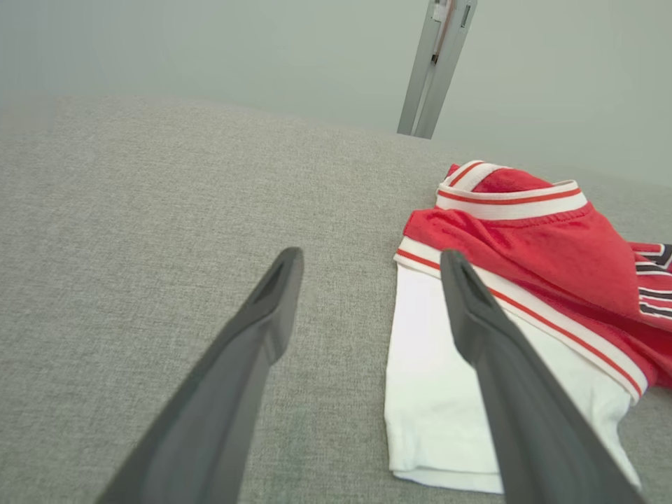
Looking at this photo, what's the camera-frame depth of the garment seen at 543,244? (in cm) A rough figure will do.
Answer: 20 cm
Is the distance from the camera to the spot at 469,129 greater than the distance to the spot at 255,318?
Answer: yes
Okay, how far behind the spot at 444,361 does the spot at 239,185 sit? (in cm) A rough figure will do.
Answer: 9 cm
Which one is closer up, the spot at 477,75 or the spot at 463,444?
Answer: the spot at 463,444
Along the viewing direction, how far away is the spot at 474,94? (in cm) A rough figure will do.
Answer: 66 cm
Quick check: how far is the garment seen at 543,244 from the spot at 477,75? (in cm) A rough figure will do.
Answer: 58 cm
